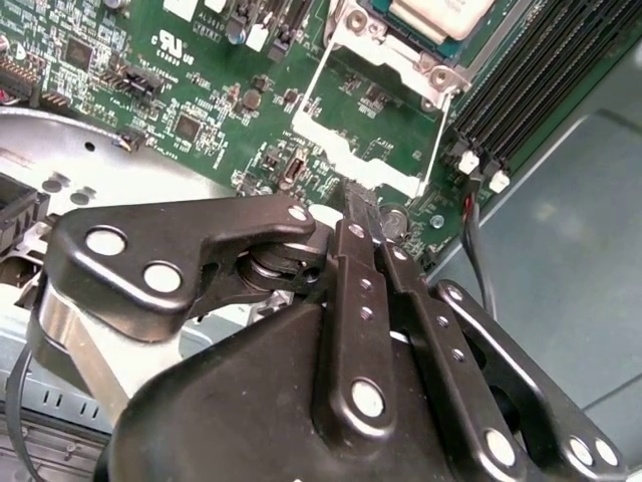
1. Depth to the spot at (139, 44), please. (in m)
0.185 meters
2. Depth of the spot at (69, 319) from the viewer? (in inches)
2.8 inches
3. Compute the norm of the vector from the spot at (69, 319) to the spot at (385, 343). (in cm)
5.9 centimeters
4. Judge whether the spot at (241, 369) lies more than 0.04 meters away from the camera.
Yep
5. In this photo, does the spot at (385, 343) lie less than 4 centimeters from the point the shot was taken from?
Nope
